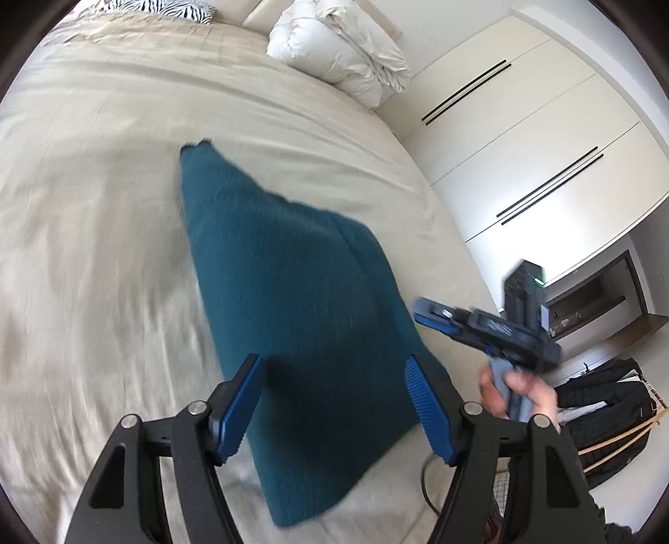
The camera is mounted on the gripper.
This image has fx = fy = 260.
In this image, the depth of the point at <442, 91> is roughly 147.7 centimeters.
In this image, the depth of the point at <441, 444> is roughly 6.7 centimeters.
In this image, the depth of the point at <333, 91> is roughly 84.4 centimeters.
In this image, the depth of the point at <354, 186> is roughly 46.0 centimeters.
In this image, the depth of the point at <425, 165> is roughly 169.9 centimeters.
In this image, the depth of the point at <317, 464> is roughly 13.6 centimeters.
